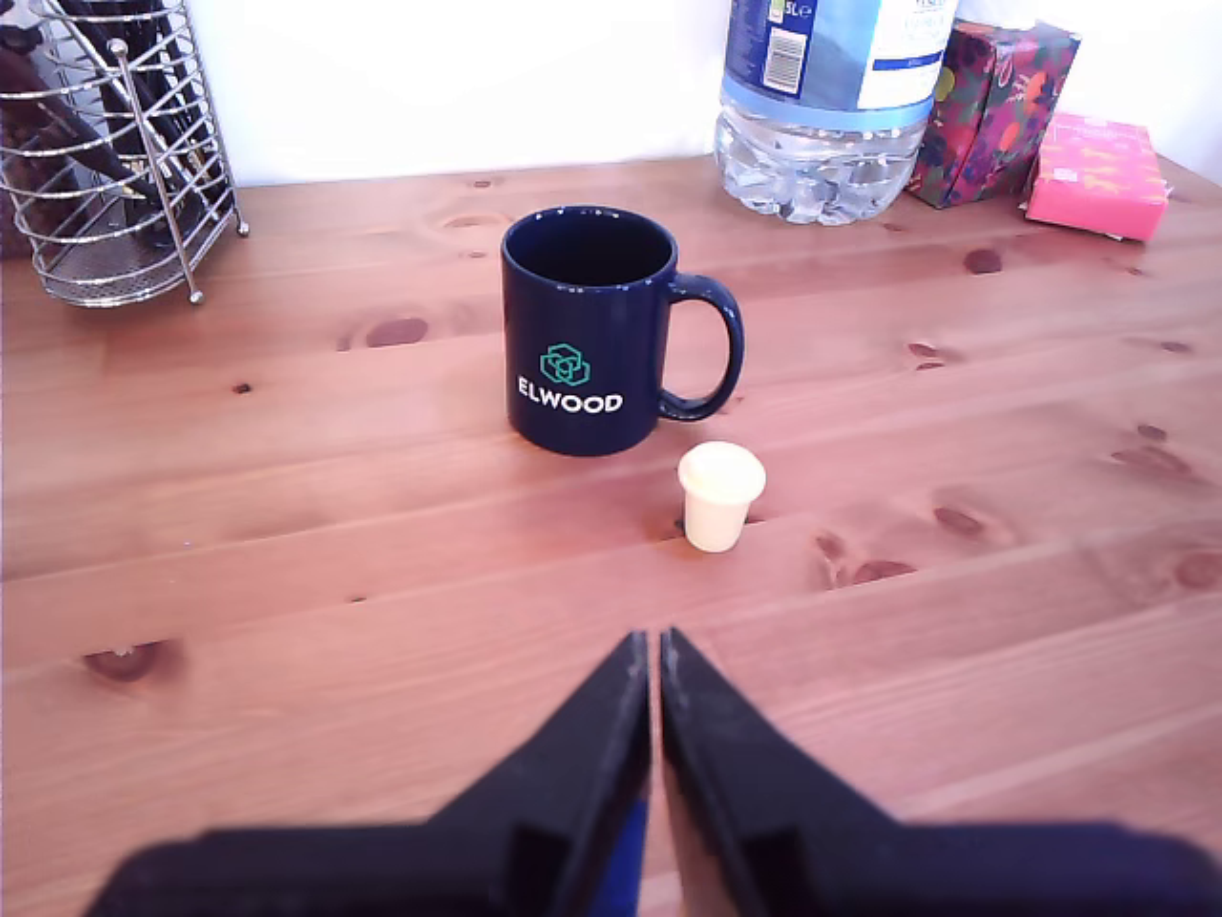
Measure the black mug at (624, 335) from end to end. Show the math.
True size ≈ 11.6 cm
Endpoints: (619, 211), (629, 446)
Size in the image = √((629 - 619)² + (446 - 211)²) = 235 px
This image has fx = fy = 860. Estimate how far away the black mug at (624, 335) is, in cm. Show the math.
Distance from the camera = focal length × true size / size in the image = 860 × 11.6 / 235 = 42.5 cm
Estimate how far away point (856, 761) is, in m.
0.314
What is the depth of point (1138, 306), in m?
0.578
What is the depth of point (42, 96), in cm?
42.1
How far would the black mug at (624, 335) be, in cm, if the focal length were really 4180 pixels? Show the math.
Distance from the camera = focal length × true size / size in the image = 4180 × 11.6 / 235 = 206.3 cm
